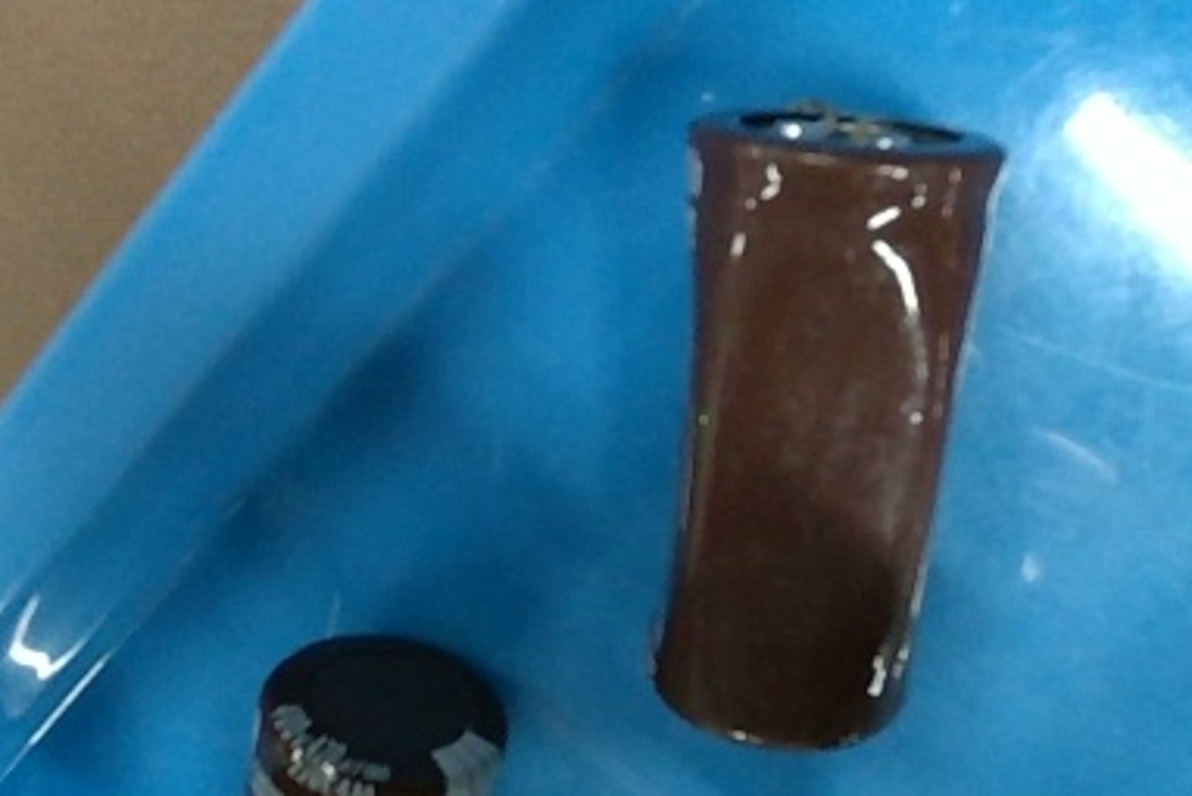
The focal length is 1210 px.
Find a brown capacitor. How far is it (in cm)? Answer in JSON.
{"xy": [837, 226], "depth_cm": 10.3}
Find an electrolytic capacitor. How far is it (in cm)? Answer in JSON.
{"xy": [382, 728], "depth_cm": 13.9}
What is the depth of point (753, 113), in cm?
12.2
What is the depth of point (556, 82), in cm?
12.5
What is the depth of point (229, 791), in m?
0.169
